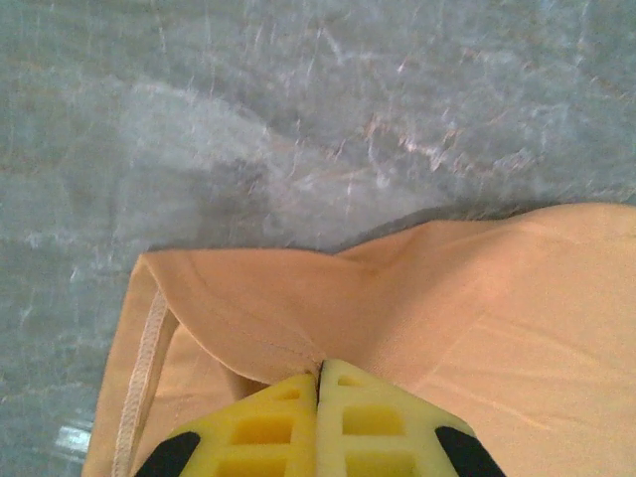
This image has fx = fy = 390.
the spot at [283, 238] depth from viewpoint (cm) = 16
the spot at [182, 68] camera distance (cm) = 14
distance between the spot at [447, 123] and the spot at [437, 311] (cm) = 8
